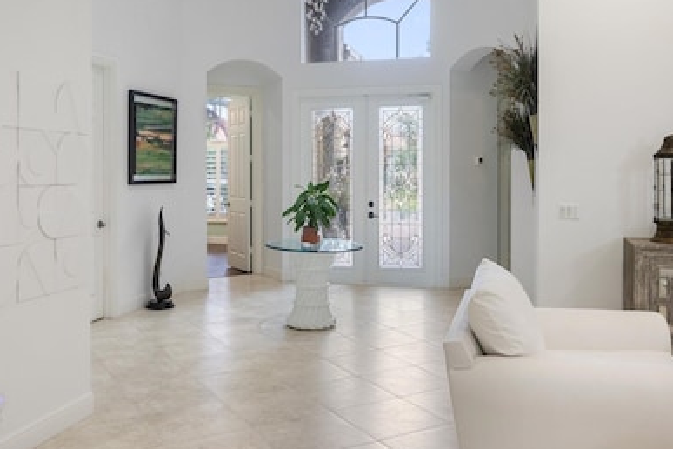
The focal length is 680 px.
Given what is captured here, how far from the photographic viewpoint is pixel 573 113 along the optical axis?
4731mm

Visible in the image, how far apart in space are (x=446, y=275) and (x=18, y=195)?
5.30 m

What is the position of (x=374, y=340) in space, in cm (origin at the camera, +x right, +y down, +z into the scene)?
(30, 90, 536)

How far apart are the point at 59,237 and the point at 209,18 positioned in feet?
14.5

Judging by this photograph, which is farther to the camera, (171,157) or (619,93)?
(171,157)

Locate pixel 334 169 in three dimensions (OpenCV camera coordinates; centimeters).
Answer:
(-2, -65, 791)

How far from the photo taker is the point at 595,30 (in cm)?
465

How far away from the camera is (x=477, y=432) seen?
2.64 m

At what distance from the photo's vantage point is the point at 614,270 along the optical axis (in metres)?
4.74

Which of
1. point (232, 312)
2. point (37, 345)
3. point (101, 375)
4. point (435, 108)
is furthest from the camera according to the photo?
point (435, 108)

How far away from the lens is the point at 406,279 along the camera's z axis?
7.79 meters

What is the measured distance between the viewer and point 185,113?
704 centimetres

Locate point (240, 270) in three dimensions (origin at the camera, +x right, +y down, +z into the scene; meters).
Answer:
(-1.24, 0.59, 8.77)

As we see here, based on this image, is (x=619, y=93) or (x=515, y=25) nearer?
(x=619, y=93)

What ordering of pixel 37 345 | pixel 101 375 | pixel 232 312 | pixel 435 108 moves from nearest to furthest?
pixel 37 345 → pixel 101 375 → pixel 232 312 → pixel 435 108

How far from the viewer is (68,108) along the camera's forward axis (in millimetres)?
3396

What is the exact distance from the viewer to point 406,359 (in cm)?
483

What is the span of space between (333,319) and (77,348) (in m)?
2.63

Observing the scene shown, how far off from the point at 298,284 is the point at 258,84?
3.40 meters

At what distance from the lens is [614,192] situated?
4700 mm

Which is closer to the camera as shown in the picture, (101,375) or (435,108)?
(101,375)

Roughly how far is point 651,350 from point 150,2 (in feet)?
17.2

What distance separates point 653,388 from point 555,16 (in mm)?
3050
